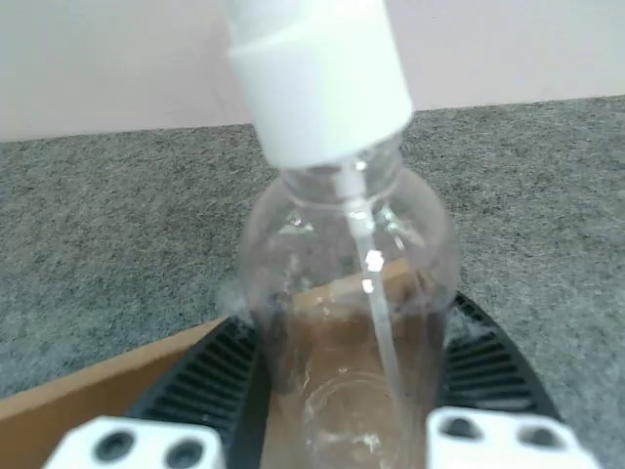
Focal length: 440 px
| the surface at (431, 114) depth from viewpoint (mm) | 213 |
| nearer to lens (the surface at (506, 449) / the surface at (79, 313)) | surface at (506, 449) |
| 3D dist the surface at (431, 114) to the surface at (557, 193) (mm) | 69 |
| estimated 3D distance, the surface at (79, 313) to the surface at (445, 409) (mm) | 153 |
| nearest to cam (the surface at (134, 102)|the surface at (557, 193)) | surface at (557, 193) |
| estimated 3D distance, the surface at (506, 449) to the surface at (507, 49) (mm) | 194 |
